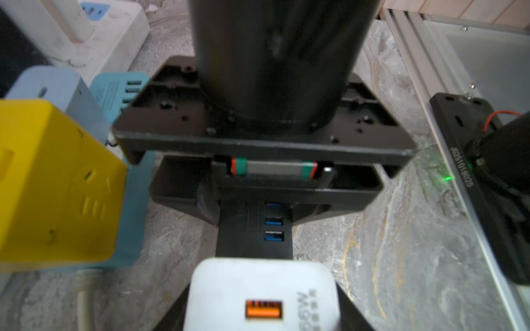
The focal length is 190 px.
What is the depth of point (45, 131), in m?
0.073
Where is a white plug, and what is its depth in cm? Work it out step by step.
Position in the image: (258, 280)
Edges: (188, 294), (337, 294)
Size in the image = 337 - 188 = 149 px
Actual size ≈ 5.1 cm
Distance = focal length · actual size / size in the image = 190 · 5.1 / 149 = 6.5 cm
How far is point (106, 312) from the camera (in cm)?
12.0
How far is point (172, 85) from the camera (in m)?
0.075
